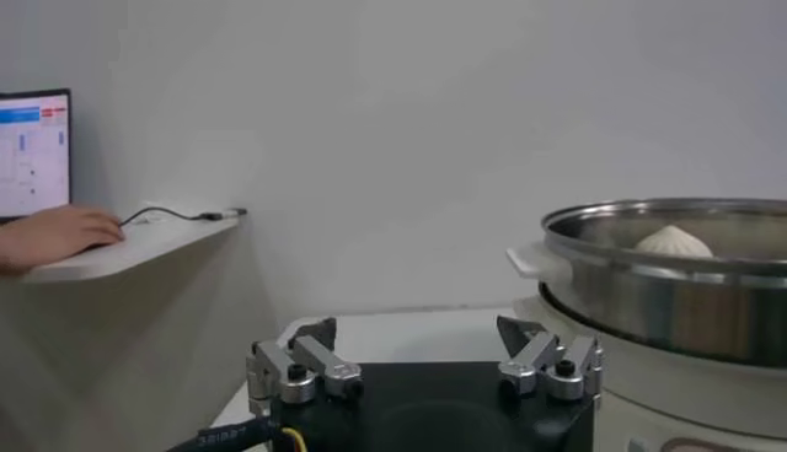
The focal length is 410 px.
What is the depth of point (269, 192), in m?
0.760
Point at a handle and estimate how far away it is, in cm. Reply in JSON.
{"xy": [536, 263], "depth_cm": 37.0}
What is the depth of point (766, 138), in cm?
67.6
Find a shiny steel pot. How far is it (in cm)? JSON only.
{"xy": [684, 305], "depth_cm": 27.8}
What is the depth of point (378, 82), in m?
0.709
